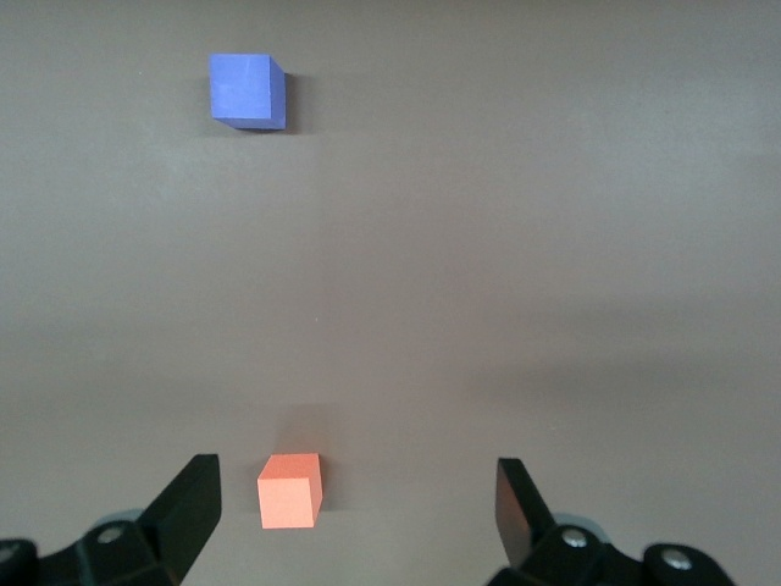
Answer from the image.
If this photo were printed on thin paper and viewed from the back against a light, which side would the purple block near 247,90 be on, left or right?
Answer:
right
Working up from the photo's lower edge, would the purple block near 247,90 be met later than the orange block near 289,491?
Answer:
yes
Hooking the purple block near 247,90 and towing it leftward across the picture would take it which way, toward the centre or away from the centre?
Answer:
away from the centre
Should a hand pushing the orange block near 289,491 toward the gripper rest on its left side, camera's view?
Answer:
yes
